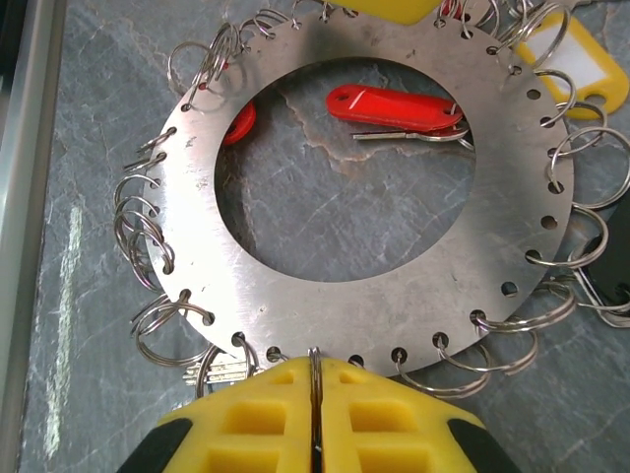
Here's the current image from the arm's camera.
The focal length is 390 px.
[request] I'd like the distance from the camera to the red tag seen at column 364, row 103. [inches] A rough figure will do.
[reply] 5 in
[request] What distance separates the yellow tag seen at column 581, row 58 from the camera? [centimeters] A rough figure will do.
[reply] 13 cm
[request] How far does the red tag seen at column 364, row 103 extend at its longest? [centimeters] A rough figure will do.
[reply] 5 cm
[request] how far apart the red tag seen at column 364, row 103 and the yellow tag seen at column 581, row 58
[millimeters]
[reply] 74 mm
